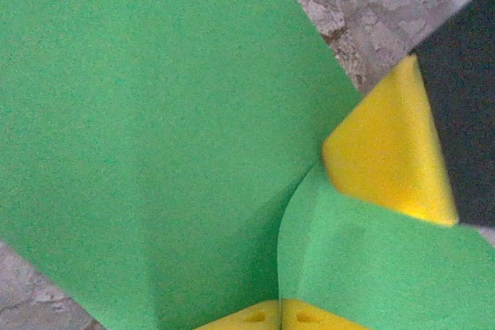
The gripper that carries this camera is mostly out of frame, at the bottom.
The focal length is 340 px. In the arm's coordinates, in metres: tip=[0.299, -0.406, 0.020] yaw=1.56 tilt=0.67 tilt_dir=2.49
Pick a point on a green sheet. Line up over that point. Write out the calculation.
Green sheet: pixel (148, 130)
Spot straight below the gripper: (278, 320)
Error right in the picture ≈ -0.036 m
Error up in the picture ≈ 0.049 m
Picture right, in the arm's axes = (cos(yaw), sin(yaw)) = (cos(1.56), sin(1.56)) = (0.011, 1.000)
Picture up, in the arm's axes = (-sin(yaw), cos(yaw)) = (-1.000, 0.011)
Move = error right · picture right + error up · picture up = -0.036 · (0.011, 1.000) + 0.049 · (-1.000, 0.011) = (-0.049, -0.035) m
Target = tip + move = (0.299, -0.406) + (-0.049, -0.035) = (0.250, -0.441) m
Length of the move = √((-0.049)² + (-0.035)²) = 0.060 m
Lined up before moving (within 0.02 m)? 0.060 ≥ 0.02, so no
